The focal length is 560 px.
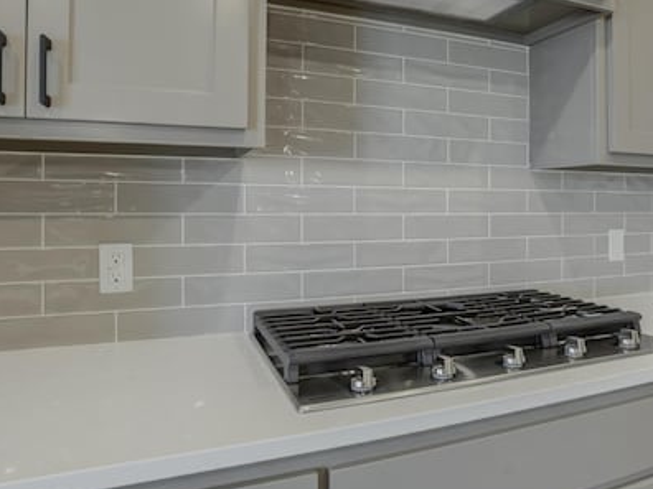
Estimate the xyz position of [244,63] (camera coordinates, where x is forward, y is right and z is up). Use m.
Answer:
(1.16, -0.17, 0.37)

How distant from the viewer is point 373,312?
1.48m

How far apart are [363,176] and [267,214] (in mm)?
300

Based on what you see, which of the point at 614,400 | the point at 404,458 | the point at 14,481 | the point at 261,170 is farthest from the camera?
the point at 261,170

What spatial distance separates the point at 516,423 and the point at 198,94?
887mm

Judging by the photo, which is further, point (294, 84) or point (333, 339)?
point (294, 84)

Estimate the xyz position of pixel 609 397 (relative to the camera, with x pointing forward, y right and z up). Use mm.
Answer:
(1126, 585, -317)

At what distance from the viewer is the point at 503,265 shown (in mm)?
1804

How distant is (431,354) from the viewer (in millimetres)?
1146

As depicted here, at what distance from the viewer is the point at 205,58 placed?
114 cm

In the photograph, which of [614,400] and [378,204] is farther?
[378,204]

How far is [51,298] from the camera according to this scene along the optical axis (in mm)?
1393

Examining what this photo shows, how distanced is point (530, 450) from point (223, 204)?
0.93 metres

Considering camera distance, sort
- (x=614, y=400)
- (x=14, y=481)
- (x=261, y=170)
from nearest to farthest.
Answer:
1. (x=14, y=481)
2. (x=614, y=400)
3. (x=261, y=170)

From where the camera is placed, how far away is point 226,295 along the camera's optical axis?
1.51 m

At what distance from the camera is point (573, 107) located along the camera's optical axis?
1.62 metres

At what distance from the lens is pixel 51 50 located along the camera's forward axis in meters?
1.05

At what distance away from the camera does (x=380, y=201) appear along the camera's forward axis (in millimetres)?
1645

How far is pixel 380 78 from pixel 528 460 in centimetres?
108

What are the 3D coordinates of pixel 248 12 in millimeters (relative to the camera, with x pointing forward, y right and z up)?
(1158, -160, 483)

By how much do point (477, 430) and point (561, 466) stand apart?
217 mm

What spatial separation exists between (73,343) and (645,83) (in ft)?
5.58

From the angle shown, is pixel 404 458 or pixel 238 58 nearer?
pixel 404 458
